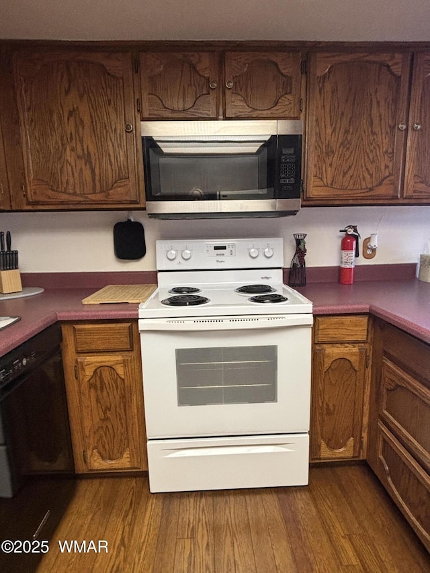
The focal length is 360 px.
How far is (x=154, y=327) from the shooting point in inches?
60.4

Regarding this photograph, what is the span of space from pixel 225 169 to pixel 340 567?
5.52 ft

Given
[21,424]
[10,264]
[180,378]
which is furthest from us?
[10,264]

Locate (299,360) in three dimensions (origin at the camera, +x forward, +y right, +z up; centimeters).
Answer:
(160, 38, -33)

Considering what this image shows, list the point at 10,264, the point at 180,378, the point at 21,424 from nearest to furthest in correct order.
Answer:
the point at 21,424 → the point at 180,378 → the point at 10,264

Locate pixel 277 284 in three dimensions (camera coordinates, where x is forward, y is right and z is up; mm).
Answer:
(2014, 351, 11)

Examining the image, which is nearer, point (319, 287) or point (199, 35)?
point (199, 35)

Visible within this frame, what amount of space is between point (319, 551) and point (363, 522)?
255mm

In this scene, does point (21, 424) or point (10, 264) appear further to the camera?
point (10, 264)

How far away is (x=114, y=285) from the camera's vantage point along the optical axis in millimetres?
2074

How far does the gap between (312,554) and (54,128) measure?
2131 millimetres

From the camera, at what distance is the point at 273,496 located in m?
1.65

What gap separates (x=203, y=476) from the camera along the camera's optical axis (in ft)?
5.47

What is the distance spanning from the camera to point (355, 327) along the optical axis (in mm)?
1646

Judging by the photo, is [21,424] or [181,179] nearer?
[21,424]

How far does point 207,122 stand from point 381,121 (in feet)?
2.85

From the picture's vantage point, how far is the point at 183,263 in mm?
1988

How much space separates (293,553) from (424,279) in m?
1.57

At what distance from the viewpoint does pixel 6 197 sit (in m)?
1.75

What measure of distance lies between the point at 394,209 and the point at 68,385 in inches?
79.8

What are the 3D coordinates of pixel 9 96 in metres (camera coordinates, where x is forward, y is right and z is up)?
(1.66, -0.96, 0.89)

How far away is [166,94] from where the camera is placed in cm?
168

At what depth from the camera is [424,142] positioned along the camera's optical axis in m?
1.79
